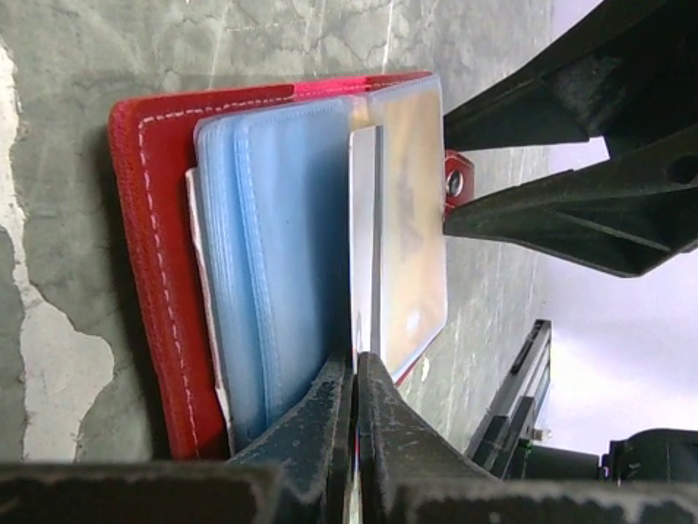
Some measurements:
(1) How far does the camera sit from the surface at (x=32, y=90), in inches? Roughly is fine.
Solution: 3
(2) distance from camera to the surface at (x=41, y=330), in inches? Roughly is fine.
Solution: 3
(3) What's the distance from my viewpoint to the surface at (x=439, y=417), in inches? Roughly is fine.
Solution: 11
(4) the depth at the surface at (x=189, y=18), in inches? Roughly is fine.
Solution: 4
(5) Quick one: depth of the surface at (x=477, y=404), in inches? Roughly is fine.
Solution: 13
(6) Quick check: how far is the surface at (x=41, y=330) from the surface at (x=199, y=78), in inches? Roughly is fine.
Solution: 2
